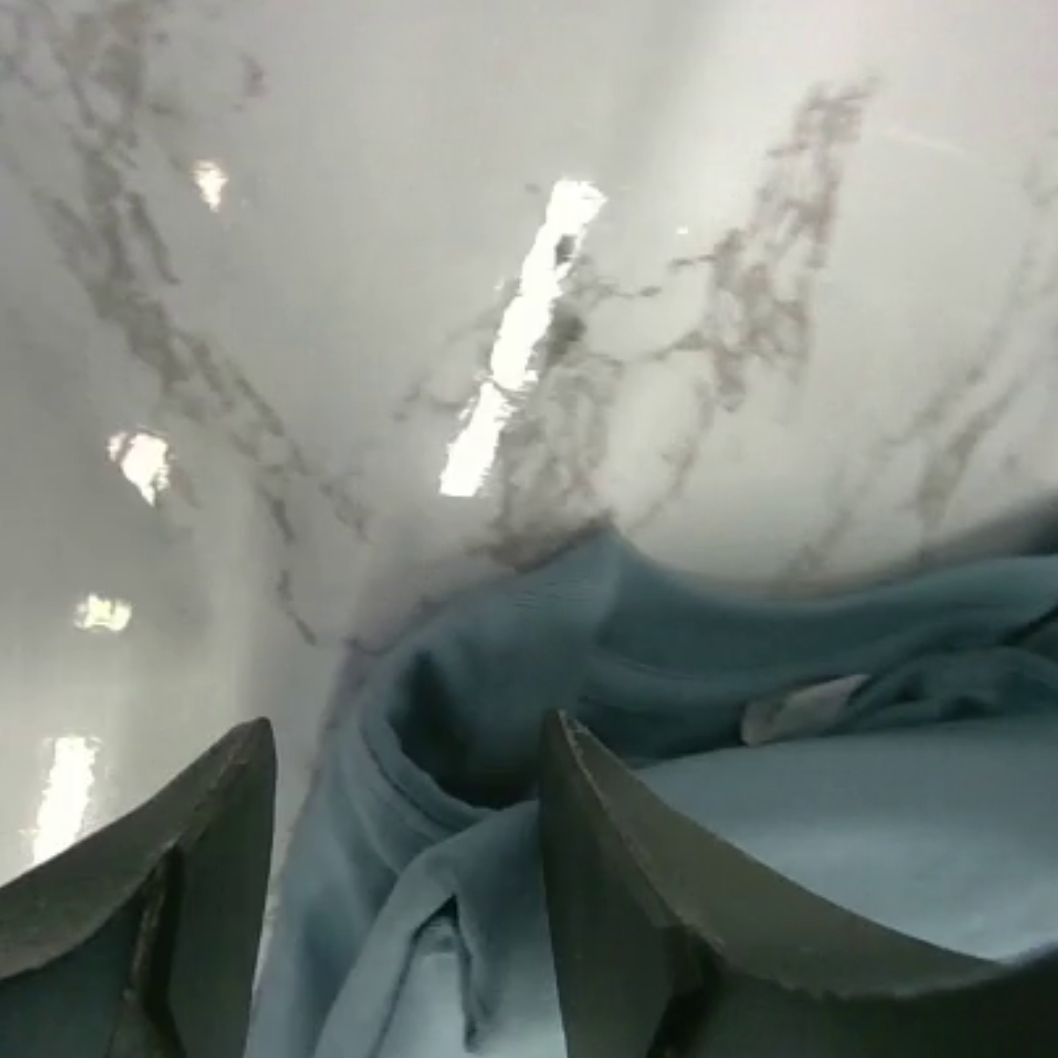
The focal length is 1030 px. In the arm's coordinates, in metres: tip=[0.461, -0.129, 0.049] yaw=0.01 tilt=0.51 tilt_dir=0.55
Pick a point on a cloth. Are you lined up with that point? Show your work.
Cloth: at (967, 796)
Spot straight below the gripper: (324, 620)
Error right in the image ≈ 0.105 m
Error up in the image ≈ -0.038 m
Image right, in the arm's axes = (cos(yaw), sin(yaw)) = (cos(0.01), sin(0.01)) = (1.000, 0.010)
Image up, in the arm's axes = (-sin(yaw), cos(yaw)) = (-0.010, 1.000)
Move = error right × image right + error up × image up = 0.105 × (1.000, 0.010) + (-0.038) × (-0.010, 1.000) = (0.105, -0.037) m
Goal = tip + move = (0.461, -0.129) + (0.105, -0.037) = (0.566, -0.166) m
Length of the move = √(0.105² + (-0.037)²) = 0.111 m
Lined up (within 0.02 m)? 0.111 ≥ 0.02, so no
